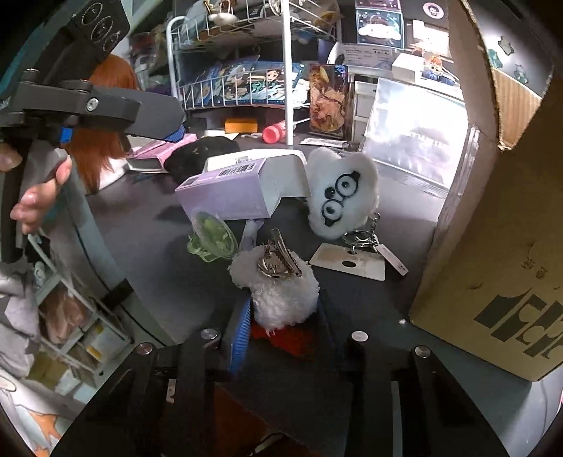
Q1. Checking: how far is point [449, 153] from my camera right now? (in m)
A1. 0.209

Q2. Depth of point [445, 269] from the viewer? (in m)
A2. 0.082

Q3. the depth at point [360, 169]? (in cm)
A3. 14.1

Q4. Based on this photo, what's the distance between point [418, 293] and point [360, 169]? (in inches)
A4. 3.7

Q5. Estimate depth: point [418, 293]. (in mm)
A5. 116

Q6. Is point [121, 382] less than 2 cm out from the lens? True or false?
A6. False

